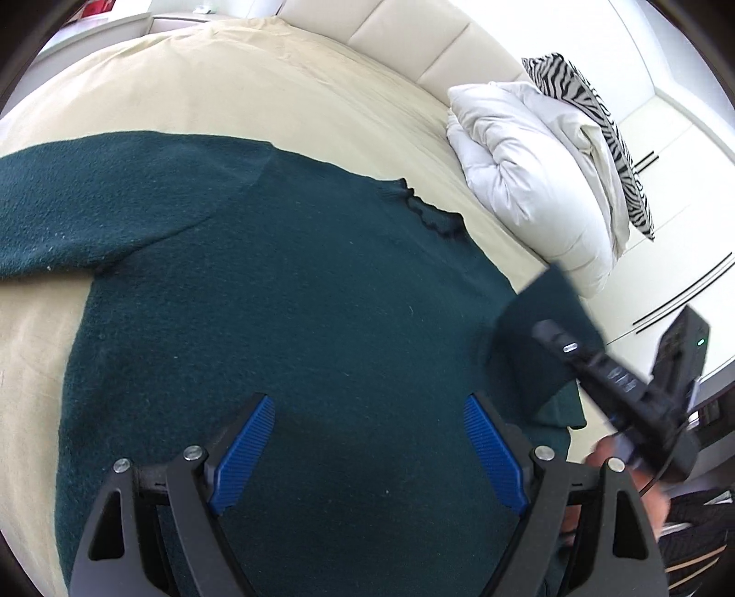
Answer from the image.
dark green knitted sweater pixel ... [285, 294]
the point at [232, 102] distance from the point at [316, 396] ... 30.5 cm.
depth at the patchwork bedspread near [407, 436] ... No patchwork bedspread visible.
Euclidean distance the point at [159, 118] to the point at [587, 245] ... 78.0 cm.
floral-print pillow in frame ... N.
